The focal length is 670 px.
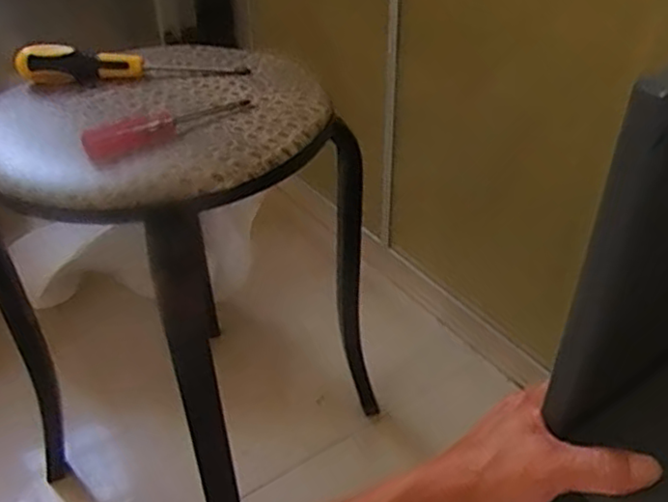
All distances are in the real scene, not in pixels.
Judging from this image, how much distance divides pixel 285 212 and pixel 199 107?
0.581 metres

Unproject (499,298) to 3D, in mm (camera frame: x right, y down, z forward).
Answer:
(360, 104, 1454)

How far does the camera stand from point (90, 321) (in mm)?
1077

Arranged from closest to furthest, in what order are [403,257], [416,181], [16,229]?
[16,229] → [403,257] → [416,181]

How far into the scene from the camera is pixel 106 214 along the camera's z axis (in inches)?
18.09

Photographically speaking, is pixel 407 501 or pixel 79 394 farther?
pixel 79 394

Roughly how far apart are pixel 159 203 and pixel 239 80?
0.182m

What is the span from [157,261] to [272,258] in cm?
72.8

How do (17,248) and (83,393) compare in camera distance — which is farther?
(83,393)

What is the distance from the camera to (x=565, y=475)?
37.4 cm

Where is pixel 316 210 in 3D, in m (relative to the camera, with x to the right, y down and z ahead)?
(-0.031, -0.069, 1.153)

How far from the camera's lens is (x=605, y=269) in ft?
1.054

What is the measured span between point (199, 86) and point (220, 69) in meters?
0.036

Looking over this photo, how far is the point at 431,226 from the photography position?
1401mm

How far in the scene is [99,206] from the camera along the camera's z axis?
0.457 meters

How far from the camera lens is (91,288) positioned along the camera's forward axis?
1.051 m

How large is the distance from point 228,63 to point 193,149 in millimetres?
165

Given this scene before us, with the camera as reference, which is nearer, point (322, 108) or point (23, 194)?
point (23, 194)

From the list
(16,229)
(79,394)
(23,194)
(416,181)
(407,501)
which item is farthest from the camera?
(416,181)

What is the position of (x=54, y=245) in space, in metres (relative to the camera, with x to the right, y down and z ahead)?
(-0.365, -0.007, 0.872)

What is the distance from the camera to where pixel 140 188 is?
0.467 metres

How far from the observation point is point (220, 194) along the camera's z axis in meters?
0.474

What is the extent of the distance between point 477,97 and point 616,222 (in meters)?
0.978
